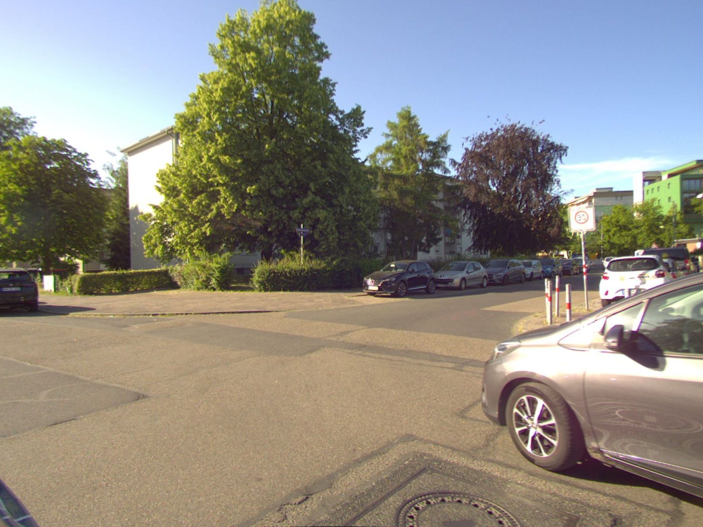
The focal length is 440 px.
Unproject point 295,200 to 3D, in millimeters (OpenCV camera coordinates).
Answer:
(-3219, -3534, 25186)

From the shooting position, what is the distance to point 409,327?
9.82 metres

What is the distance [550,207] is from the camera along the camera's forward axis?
58.6m

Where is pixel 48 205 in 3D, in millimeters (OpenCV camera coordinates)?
(-20980, -3887, 29524)

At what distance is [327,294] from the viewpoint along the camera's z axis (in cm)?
1965

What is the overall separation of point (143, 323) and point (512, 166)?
2418 inches

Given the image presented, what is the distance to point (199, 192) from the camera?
2605 centimetres

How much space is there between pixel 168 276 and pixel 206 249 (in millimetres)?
3236

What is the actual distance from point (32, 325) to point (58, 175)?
85.4 ft

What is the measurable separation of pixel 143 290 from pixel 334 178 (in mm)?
13097

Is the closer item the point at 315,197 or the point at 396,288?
the point at 396,288

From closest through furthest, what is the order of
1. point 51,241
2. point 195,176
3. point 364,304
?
1. point 364,304
2. point 195,176
3. point 51,241

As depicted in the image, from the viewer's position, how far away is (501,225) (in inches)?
2267

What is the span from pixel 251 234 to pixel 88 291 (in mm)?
8621

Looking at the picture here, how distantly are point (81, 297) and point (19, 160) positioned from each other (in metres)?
15.5

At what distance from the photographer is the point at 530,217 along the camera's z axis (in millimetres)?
57020

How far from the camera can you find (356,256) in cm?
2561

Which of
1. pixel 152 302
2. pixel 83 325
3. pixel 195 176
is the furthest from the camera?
pixel 195 176

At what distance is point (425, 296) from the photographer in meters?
19.1

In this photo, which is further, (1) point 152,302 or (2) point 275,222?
(2) point 275,222

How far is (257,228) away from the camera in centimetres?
2252

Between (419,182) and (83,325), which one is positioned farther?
(419,182)

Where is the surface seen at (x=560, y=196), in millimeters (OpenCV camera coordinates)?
(26217, -8234, 56014)
